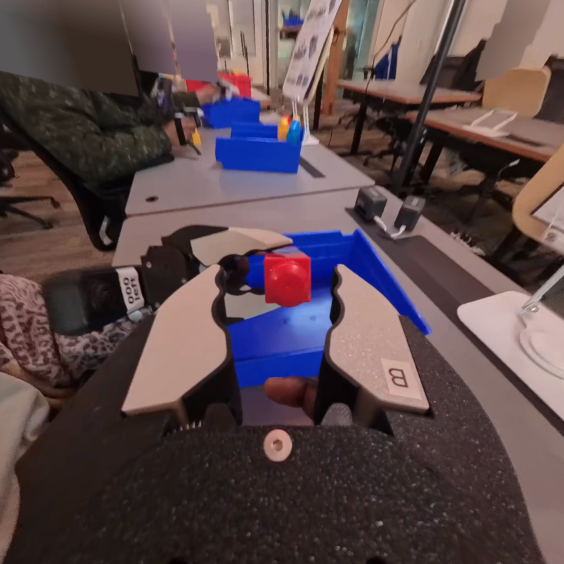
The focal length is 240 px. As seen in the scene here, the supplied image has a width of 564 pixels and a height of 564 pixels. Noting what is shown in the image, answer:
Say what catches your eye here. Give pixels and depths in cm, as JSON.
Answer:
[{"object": "top red block", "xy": [287, 282], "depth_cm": 13.8}, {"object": "blue bin", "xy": [375, 265], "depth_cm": 36.1}]

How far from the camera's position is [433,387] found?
66 mm

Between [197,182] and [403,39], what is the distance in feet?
19.65

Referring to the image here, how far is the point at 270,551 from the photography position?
38 mm

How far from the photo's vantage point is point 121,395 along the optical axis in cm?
6.3

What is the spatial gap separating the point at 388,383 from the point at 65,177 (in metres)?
1.11

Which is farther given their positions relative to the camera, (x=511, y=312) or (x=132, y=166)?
(x=132, y=166)

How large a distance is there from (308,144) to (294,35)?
3.84 metres

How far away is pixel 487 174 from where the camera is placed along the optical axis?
1514 millimetres

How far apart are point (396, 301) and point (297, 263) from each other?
0.735 feet

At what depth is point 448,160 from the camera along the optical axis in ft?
7.46

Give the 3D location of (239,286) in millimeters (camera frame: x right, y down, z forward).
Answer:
(-43, 4, 241)

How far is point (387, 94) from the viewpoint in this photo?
1963mm

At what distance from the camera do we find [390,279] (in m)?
0.33

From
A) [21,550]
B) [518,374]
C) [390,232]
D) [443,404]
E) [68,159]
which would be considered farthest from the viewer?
[68,159]

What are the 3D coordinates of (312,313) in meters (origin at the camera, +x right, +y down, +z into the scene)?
(0.051, 0.053, 0.402)

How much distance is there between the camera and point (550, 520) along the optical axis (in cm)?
23.4

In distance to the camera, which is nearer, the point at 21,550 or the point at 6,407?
the point at 21,550
